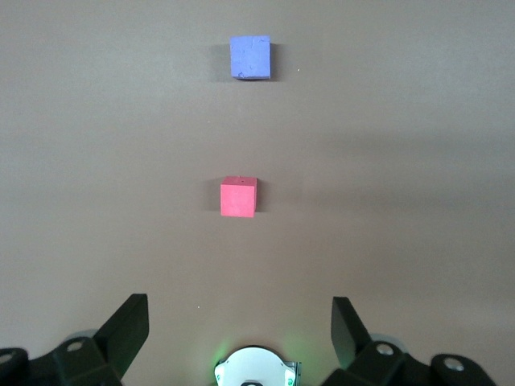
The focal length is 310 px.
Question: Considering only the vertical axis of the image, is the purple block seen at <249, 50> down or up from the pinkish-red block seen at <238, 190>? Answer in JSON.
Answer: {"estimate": "up"}

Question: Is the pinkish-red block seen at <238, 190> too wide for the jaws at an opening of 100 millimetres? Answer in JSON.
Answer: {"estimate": false}

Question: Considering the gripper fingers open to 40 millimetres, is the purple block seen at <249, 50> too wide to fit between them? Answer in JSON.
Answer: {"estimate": true}

